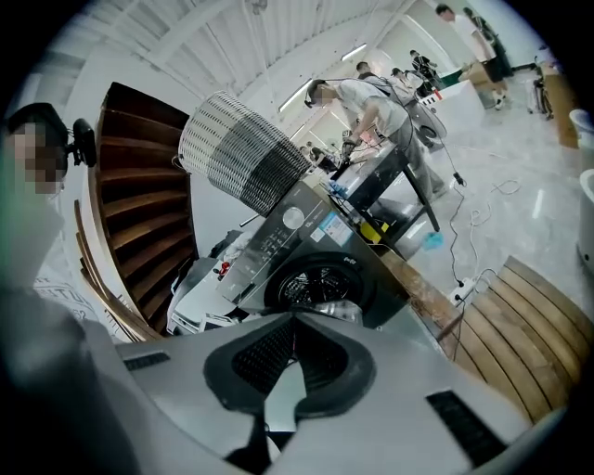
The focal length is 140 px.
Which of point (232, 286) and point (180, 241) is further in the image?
point (180, 241)

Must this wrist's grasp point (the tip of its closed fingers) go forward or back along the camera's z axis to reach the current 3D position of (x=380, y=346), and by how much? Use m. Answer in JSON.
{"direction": "back", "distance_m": 0.051}

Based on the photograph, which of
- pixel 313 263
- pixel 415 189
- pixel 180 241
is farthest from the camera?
pixel 180 241

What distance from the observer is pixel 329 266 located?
50.1 cm

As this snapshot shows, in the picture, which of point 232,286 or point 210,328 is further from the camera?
point 232,286

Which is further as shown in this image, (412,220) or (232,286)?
(412,220)

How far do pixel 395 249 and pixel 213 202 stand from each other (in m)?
2.06

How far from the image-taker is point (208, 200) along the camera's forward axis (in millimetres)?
1632

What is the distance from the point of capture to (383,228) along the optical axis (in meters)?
1.01

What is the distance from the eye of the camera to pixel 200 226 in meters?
1.73

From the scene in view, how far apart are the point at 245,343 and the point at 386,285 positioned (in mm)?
664

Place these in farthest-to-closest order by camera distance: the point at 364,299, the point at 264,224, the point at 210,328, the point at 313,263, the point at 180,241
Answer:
the point at 180,241 → the point at 364,299 → the point at 313,263 → the point at 264,224 → the point at 210,328

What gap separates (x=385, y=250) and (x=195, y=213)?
2.24 metres

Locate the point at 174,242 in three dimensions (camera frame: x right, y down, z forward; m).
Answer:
(-1.501, 0.018, 1.398)

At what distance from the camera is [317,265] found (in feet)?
1.61

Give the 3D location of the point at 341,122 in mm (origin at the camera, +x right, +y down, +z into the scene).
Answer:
(1459, -3940, 3728)

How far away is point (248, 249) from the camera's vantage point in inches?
18.06

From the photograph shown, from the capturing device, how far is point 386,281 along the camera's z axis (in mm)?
542

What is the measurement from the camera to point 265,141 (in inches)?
15.29

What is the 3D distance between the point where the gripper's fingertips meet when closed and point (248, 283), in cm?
46.4

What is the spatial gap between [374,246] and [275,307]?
0.90 metres

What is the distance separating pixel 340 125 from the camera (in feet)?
12.37

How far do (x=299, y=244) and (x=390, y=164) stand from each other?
784mm

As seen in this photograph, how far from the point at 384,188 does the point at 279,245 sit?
75.7 cm

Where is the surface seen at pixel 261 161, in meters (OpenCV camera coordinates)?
(-0.116, -0.256, 0.409)

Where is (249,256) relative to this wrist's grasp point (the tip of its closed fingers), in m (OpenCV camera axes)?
(-0.159, 0.001, 0.363)

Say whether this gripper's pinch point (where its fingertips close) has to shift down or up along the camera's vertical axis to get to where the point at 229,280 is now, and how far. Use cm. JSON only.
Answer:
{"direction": "down", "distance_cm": 10.6}
